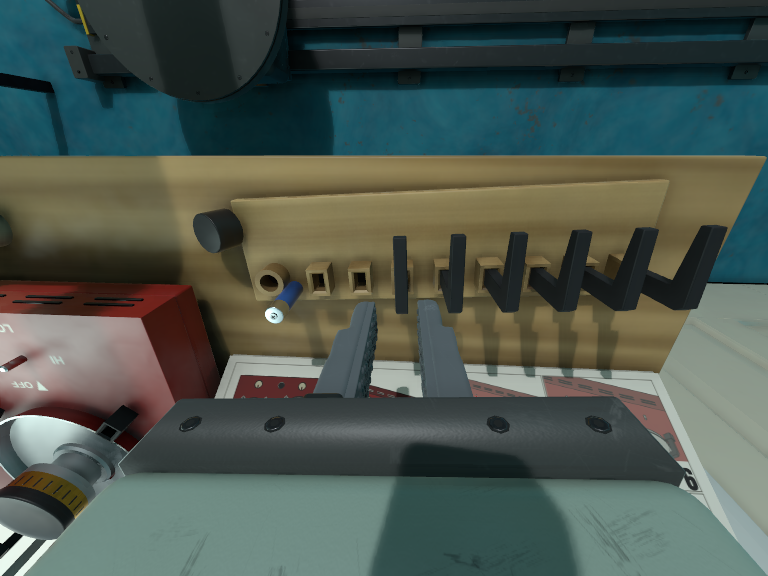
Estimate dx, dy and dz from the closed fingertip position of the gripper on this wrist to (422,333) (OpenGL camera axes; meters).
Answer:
(0.009, -0.003, 0.036)

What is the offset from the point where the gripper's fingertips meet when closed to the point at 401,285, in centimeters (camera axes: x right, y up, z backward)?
(0.4, 1.7, -2.0)

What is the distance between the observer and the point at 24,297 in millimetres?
244

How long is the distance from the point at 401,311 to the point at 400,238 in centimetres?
4.7

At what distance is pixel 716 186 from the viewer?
21.7 centimetres

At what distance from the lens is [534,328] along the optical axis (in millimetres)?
277

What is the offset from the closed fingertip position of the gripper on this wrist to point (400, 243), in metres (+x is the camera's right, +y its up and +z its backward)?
(0.002, 0.042, -0.010)

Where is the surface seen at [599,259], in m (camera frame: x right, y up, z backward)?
(0.170, 0.023, -0.236)

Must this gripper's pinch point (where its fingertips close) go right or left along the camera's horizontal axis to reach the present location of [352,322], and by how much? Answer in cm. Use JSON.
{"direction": "left", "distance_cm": 2.2}

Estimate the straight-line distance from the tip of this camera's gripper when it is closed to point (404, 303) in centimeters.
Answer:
2.5

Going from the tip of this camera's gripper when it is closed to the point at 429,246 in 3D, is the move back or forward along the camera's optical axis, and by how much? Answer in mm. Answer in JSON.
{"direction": "forward", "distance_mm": 77}

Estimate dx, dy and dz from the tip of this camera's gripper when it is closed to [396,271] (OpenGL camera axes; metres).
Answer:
(0.000, 0.026, -0.016)

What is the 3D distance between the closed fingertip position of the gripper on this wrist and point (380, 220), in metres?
0.099

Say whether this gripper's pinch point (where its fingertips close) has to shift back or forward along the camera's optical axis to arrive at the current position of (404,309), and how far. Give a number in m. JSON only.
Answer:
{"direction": "forward", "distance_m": 0.026}

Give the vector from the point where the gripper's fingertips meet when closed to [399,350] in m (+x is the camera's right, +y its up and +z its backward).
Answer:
(0.008, -0.047, -0.135)

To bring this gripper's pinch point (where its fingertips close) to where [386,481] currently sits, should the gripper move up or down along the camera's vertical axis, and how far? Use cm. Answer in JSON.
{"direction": "down", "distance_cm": 2.0}

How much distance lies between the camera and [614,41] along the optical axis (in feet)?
2.422

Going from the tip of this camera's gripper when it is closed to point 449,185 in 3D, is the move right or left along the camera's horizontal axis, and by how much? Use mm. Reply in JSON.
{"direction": "right", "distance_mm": 43}
